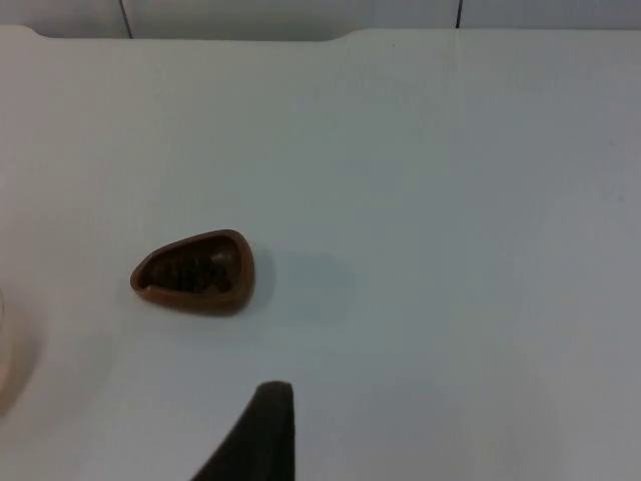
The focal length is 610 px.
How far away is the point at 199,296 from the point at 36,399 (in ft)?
0.428

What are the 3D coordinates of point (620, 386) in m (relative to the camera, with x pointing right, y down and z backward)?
(0.203, 0.086, -0.415)

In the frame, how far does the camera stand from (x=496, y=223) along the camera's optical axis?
51.5 cm

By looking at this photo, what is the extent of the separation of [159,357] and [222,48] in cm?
41.0

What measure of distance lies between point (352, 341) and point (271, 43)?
1.365 feet

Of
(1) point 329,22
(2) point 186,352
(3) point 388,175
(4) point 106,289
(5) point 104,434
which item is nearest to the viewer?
(5) point 104,434

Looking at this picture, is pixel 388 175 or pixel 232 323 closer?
pixel 232 323

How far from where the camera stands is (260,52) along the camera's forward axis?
2.298 feet

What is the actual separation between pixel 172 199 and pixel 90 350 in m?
0.160

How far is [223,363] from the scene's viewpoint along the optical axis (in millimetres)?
439

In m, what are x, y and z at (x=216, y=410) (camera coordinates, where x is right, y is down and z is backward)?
(-0.070, 0.103, -0.416)

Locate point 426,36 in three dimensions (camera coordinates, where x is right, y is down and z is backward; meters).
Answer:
(0.123, -0.255, -0.708)

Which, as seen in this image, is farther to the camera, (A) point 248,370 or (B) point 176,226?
(B) point 176,226

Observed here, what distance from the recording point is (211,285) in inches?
18.94

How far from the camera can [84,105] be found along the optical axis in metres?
0.646

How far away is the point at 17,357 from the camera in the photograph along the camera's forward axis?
0.449m

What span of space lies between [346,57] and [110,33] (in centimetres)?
30.0

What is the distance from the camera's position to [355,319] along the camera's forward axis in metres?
0.458

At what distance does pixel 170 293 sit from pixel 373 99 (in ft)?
1.014

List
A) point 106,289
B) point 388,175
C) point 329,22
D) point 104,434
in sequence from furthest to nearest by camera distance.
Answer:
point 329,22
point 388,175
point 106,289
point 104,434

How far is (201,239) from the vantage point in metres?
0.486

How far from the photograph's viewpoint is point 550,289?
0.469 m

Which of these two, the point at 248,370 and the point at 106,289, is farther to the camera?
the point at 106,289
